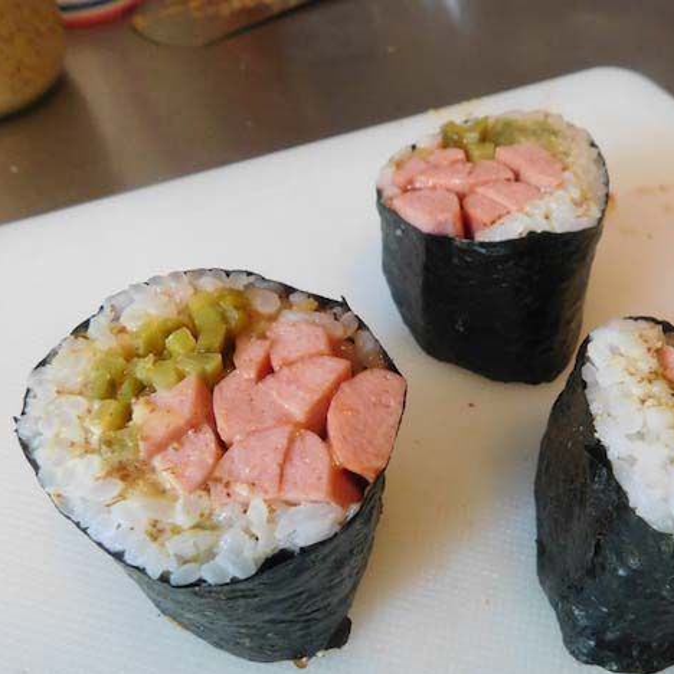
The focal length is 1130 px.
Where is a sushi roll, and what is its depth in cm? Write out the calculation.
Location: (223, 451)
Endpoints: (111, 298), (350, 627)
Apparent size = √((350 − 111)² + (627 − 298)²) = 407 px
Real size ≈ 5.4 cm
Distance = focal length × real size ÷ apparent size = 1130 × 5.4 ÷ 407 = 15.0 cm
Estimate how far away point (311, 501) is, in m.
0.14
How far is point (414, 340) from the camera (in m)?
0.20
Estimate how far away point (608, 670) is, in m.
0.16
